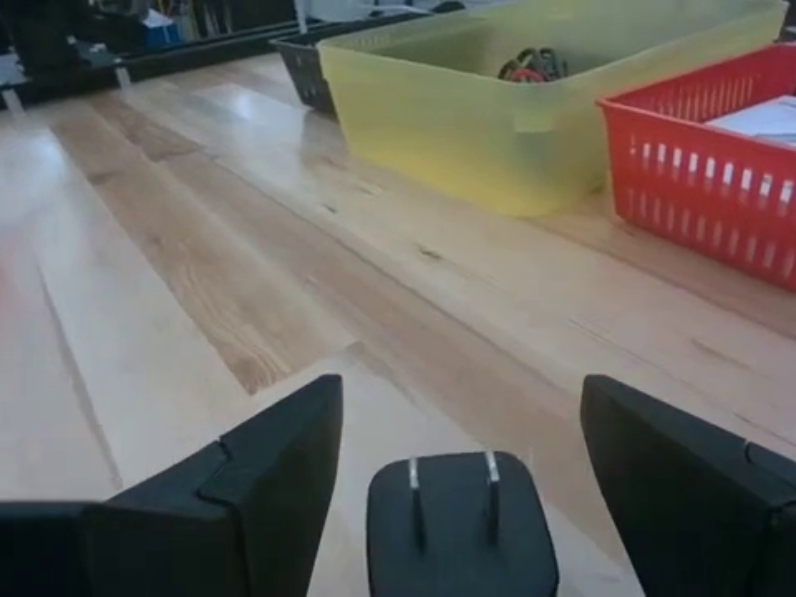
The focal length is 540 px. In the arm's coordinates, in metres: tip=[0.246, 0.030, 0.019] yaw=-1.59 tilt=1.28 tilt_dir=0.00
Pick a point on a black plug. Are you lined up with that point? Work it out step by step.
Black plug: at (460, 529)
Going straight down, the gripper lands at: (464, 525)
Error right in the image ≈ -0.003 m
Error up in the image ≈ -0.026 m
Image right, in the arm's axes = (cos(yaw), sin(yaw)) = (cos(-1.59), sin(-1.59)) = (-0.019, -1.000)
Image up, in the arm's axes = (-sin(yaw), cos(yaw)) = (1.000, -0.019)
Move = error right * image right + error up * image up = -0.003 * (-0.019, -1.000) + (-0.026) * (1.000, -0.019) = (-0.026, 0.003) m
New position = tip + move = (0.246, 0.030) + (-0.026, 0.003) = (0.220, 0.033) m
Distance to move = sqrt((-0.026)^2 + 0.003^2) = 0.026 m
Lined up (within 0.02 m)? 0.026 >= 0.02, so no
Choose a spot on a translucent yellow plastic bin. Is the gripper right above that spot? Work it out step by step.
Translucent yellow plastic bin: at (546, 92)
Going straight down, the gripper lands at: (464, 525)
Error right in the image ≈ 0.045 m
Error up in the image ≈ 0.157 m
Image right, in the arm's axes = (cos(yaw), sin(yaw)) = (cos(-1.59), sin(-1.59)) = (-0.019, -1.000)
Image up, in the arm's axes = (-sin(yaw), cos(yaw)) = (1.000, -0.019)
Move = error right * image right + error up * image up = 0.045 * (-0.019, -1.000) + 0.157 * (1.000, -0.019) = (0.156, -0.048) m
New position = tip + move = (0.246, 0.030) + (0.156, -0.048) = (0.402, -0.018) m
Distance to move = sqrt(0.156^2 + (-0.048)^2) = 0.163 m
Lined up (within 0.02 m)? 0.163 >= 0.02, so no
